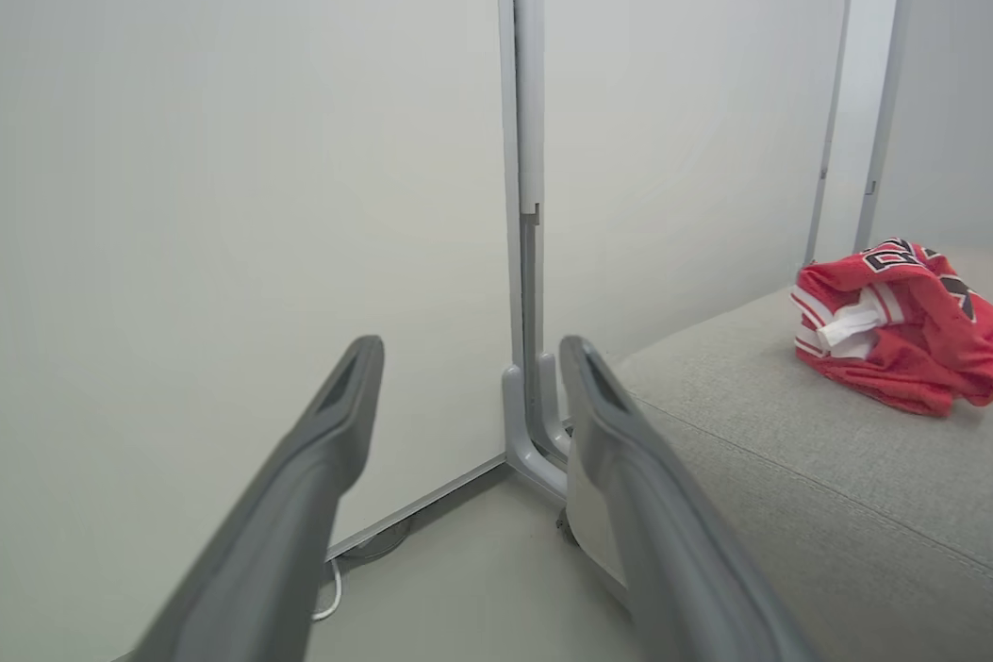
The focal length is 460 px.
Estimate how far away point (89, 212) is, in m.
0.412
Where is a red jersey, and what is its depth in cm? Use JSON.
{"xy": [905, 326], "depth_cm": 38.5}
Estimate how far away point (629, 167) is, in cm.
83.7
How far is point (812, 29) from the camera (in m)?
1.092
